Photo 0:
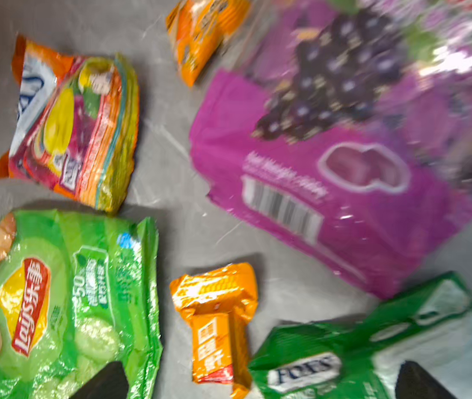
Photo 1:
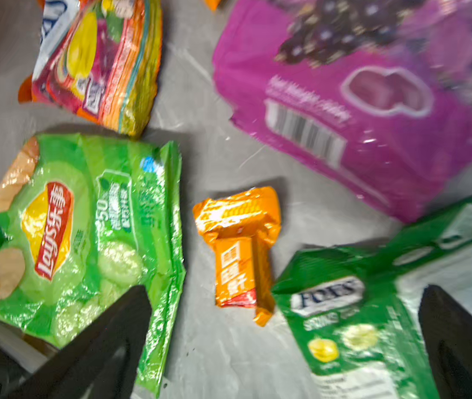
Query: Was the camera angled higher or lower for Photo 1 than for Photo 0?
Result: Lower.
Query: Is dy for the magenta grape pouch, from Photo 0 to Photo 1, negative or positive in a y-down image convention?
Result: Negative.
